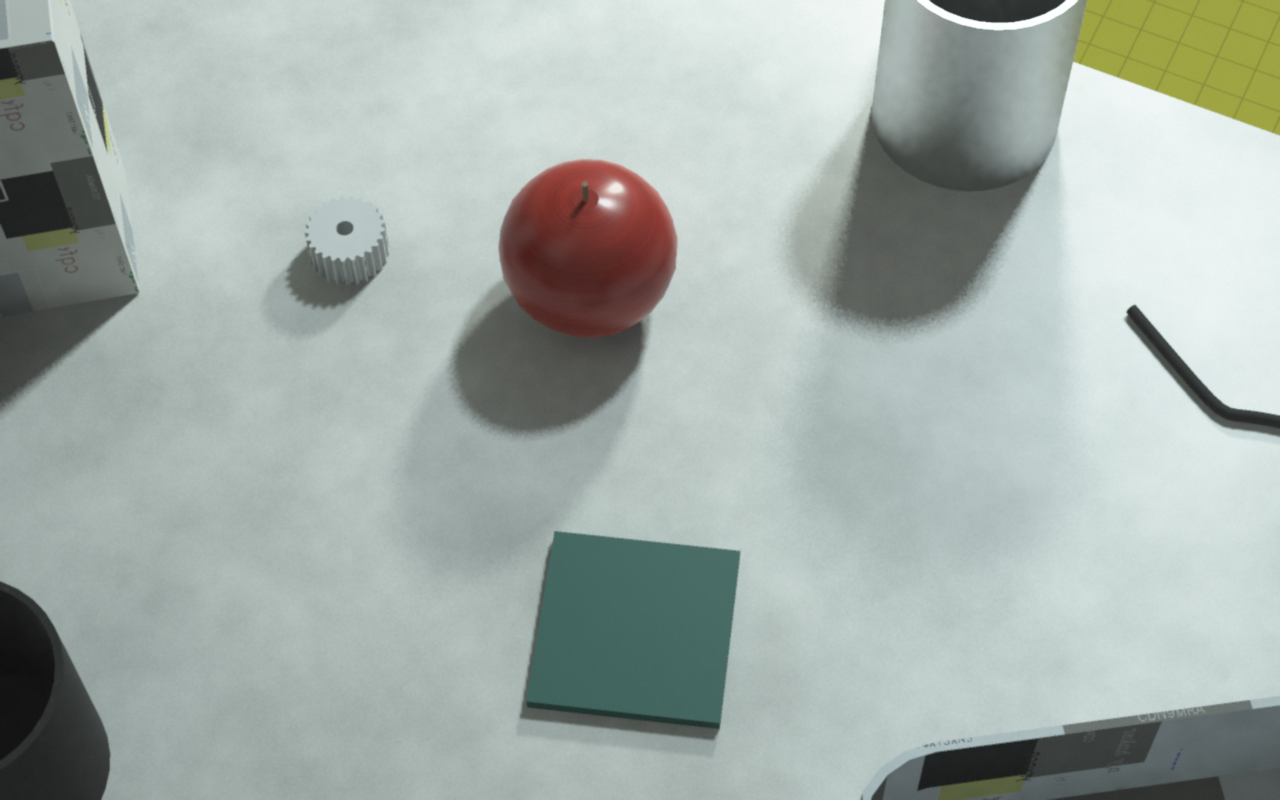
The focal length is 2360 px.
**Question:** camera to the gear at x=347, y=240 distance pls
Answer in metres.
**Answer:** I'd say 1.001 m.

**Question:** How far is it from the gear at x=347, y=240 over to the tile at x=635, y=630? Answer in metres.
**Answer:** That's roughly 0.216 m.

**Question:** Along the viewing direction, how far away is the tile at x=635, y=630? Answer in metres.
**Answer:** The tile at x=635, y=630 sits about 0.917 m away.

